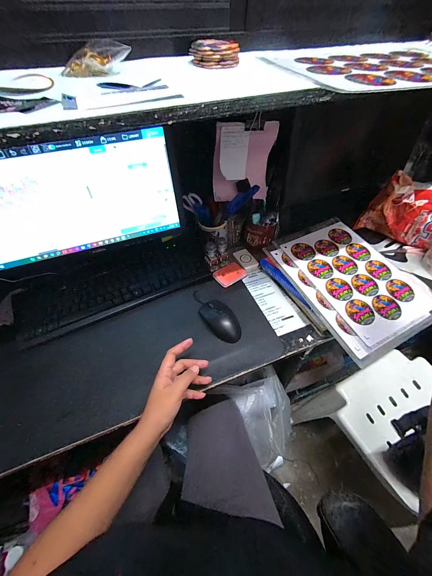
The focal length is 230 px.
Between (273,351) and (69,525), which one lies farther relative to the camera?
(273,351)

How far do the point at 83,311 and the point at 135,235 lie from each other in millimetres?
218

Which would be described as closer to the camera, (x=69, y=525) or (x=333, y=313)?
(x=69, y=525)

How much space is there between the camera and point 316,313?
19.48 inches

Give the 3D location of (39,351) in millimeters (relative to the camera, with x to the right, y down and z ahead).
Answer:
(-383, 139, 508)

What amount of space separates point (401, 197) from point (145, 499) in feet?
3.160

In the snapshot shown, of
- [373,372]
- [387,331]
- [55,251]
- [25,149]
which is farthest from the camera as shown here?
[373,372]

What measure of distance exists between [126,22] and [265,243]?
504 mm

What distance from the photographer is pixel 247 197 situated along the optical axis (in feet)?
1.763

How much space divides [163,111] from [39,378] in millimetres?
550

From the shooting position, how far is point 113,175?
47.8 centimetres

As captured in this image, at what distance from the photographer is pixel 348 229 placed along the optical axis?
62.5 centimetres

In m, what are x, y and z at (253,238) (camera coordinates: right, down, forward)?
(0.104, -0.139, 0.652)

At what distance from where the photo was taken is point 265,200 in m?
0.610

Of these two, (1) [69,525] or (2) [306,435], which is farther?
(2) [306,435]

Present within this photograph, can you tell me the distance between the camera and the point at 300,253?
0.583 m

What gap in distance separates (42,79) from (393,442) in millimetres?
1032

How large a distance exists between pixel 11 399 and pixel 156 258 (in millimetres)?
416

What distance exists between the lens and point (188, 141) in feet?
1.672

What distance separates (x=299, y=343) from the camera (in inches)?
19.79

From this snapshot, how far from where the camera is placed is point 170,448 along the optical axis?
696 millimetres

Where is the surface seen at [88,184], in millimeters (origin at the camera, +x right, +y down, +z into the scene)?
(-258, -210, 474)

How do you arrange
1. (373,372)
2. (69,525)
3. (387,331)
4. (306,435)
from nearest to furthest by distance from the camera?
(69,525) → (387,331) → (373,372) → (306,435)
